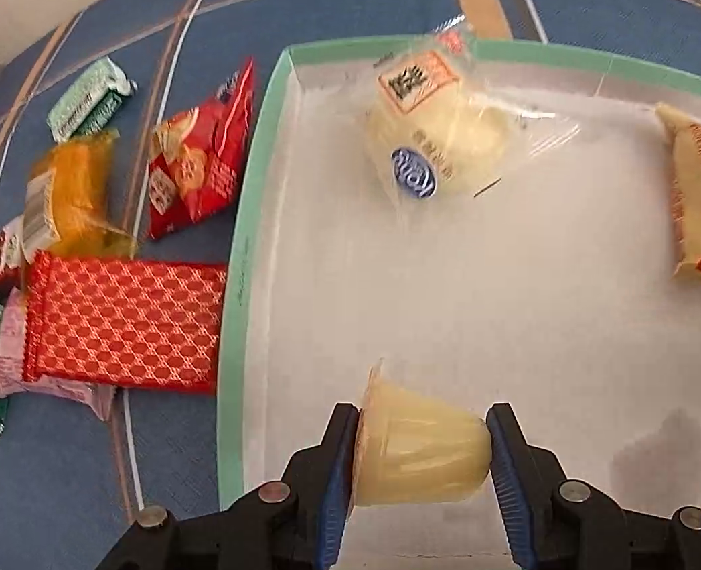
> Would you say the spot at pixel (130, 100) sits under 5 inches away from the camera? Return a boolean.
False
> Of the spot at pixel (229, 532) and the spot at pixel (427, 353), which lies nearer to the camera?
spot at pixel (229, 532)
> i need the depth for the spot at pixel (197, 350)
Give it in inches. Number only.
6.4
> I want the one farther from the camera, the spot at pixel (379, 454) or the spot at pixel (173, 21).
spot at pixel (173, 21)
